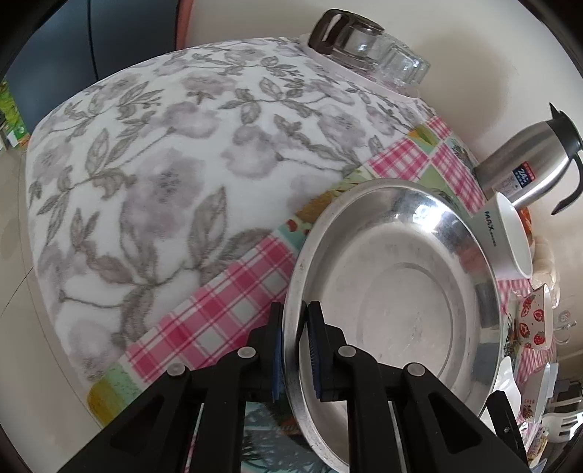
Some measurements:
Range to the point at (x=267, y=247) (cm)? 14.5
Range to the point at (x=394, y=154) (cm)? 23.6
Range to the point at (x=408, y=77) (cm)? 31.1
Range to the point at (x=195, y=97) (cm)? 19.0
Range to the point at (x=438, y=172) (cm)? 25.6
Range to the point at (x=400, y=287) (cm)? 16.0
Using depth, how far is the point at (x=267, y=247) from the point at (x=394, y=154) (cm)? 19.4
